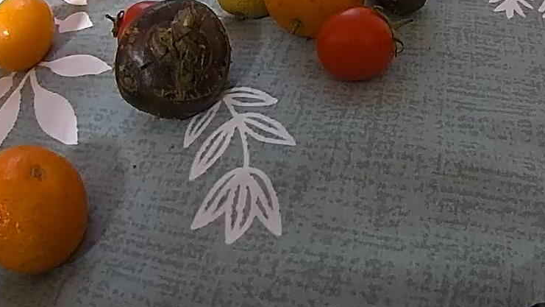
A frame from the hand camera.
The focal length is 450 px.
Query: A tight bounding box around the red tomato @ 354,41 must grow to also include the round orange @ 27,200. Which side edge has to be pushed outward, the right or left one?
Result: Left.
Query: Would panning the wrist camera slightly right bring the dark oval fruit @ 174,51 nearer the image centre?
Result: No.
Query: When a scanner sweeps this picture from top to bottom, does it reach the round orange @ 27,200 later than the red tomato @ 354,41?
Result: Yes.
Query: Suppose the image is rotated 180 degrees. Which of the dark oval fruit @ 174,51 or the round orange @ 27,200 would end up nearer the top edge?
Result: The round orange.
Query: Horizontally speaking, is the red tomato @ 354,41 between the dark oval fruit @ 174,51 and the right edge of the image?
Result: Yes.
